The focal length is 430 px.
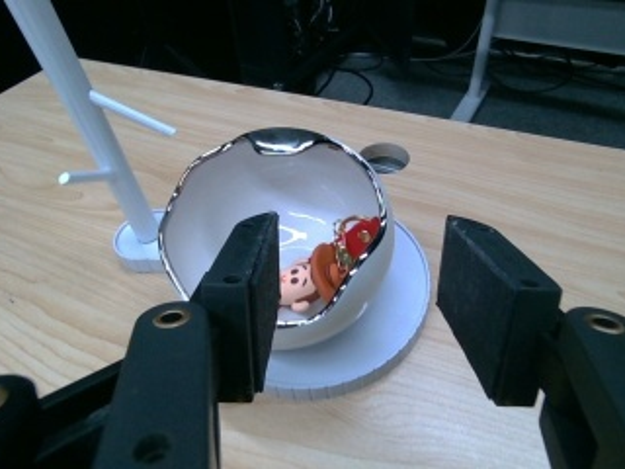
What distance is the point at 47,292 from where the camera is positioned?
34.0 centimetres

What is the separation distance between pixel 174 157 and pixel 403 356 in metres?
0.314

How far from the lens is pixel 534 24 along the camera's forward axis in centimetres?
133.8

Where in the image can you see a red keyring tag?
(362,235)

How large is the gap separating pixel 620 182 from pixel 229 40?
1.461 metres

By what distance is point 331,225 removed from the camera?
28.9 centimetres

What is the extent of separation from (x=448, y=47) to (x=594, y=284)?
1818 mm

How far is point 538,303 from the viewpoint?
7.1 cm

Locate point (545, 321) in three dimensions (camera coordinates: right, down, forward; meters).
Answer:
(0.040, 0.015, 0.072)

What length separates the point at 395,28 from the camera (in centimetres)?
145.9

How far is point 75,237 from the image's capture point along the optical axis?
0.380 metres

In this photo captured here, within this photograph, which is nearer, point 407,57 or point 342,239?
point 342,239

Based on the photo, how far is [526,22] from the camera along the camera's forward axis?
1.344 m

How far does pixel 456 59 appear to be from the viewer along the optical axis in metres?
1.819

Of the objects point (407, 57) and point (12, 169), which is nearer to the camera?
point (12, 169)

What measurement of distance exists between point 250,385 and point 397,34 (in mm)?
1600

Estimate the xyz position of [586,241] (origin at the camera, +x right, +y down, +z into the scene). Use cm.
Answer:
(21.1, 0.5, 31.8)
